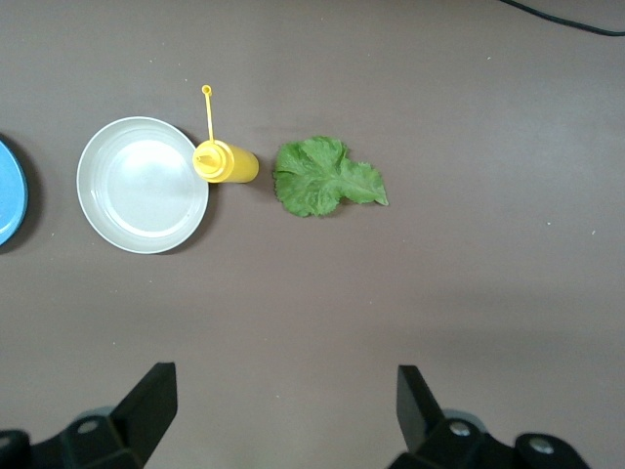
[request] Compared to the lettuce leaf, is the blue plate at (14, 192) more to the left or to the right in this photo?
Options: right | left
[reply] left
[request] I'm curious, is the lettuce leaf narrower than 8 inches?
Options: Yes | No
[reply] Yes
